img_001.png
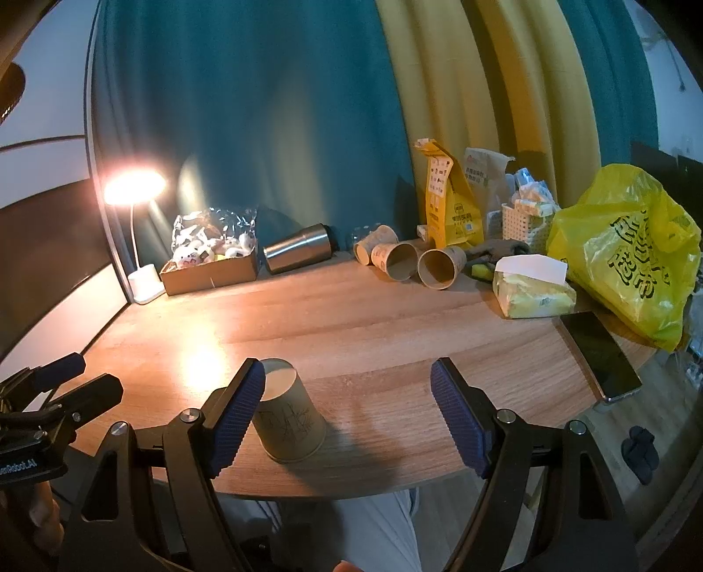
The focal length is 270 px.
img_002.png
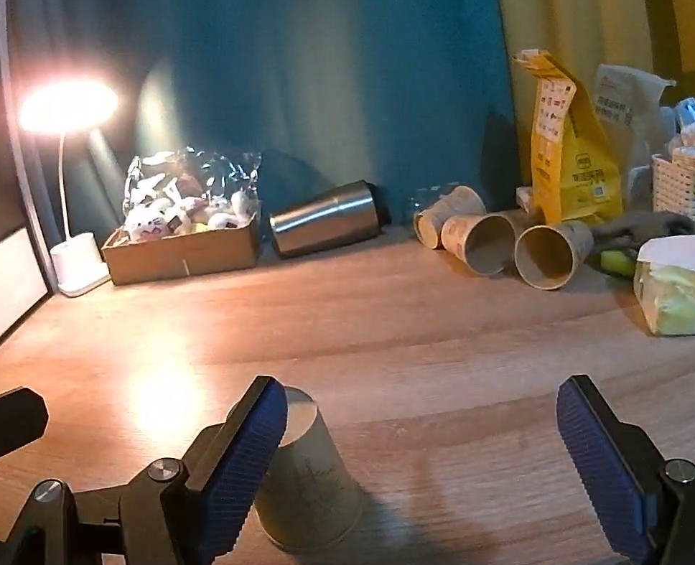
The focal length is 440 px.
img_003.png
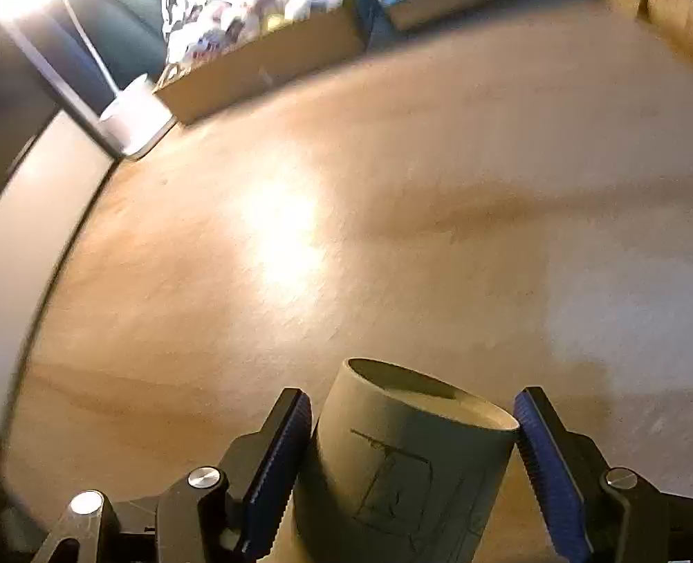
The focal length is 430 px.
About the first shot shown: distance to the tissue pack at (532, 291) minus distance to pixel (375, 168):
-12.8 inches.
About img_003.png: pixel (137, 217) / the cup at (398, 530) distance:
16.9 inches.
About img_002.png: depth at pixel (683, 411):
9.9 inches.
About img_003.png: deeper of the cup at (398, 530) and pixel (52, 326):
Pixel (52, 326).
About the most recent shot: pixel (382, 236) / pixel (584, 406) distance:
5.8 inches.
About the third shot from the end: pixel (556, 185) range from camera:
21.1 inches.
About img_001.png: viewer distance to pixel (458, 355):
12.5 inches.
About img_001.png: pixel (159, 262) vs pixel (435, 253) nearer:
Pixel (435, 253).
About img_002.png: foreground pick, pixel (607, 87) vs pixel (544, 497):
Pixel (544, 497).
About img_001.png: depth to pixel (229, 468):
8.2 inches.
